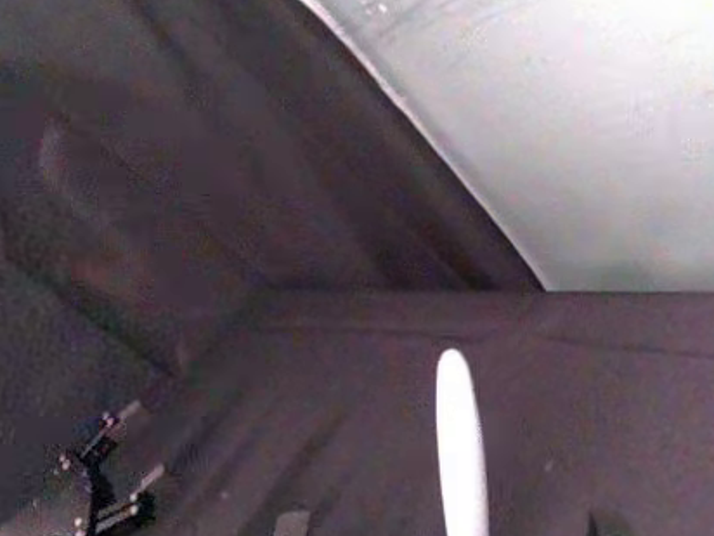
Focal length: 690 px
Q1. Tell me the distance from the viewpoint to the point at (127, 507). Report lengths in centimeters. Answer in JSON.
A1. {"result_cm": 46.2}

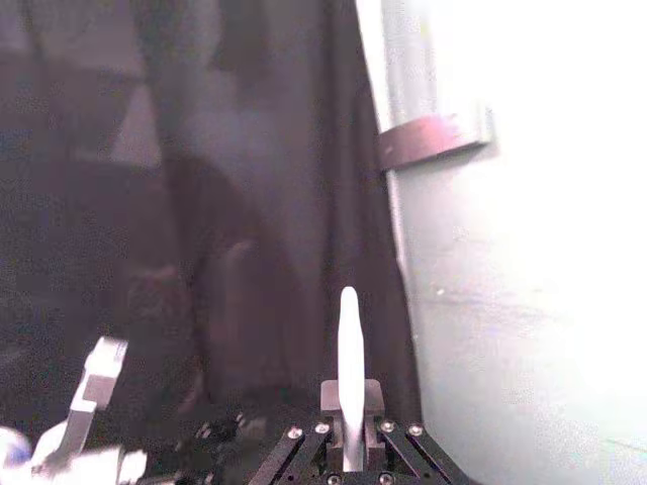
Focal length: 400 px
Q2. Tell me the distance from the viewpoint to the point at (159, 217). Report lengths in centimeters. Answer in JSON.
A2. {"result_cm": 80.8}

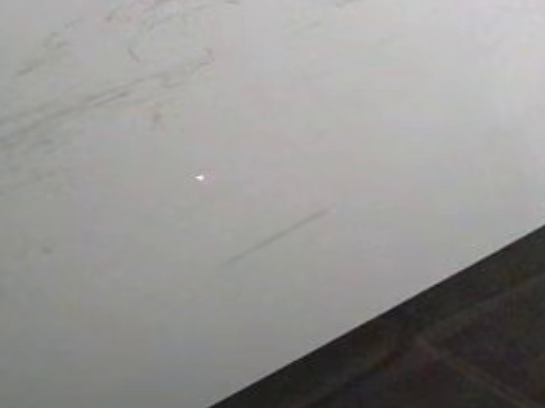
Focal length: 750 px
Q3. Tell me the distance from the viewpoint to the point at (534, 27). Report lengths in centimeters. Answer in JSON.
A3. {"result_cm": 82.7}

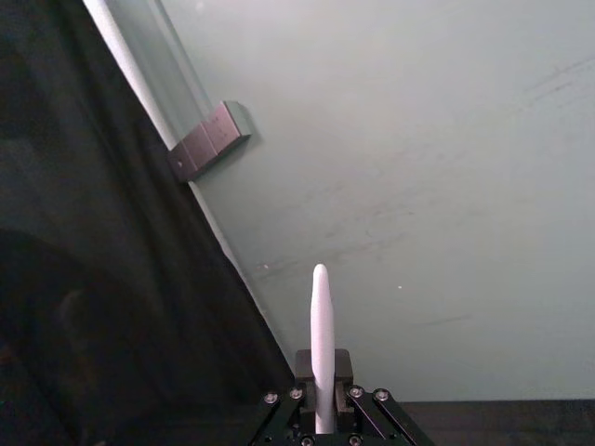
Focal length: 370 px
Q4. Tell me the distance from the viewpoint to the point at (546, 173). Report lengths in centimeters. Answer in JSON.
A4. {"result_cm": 55.3}

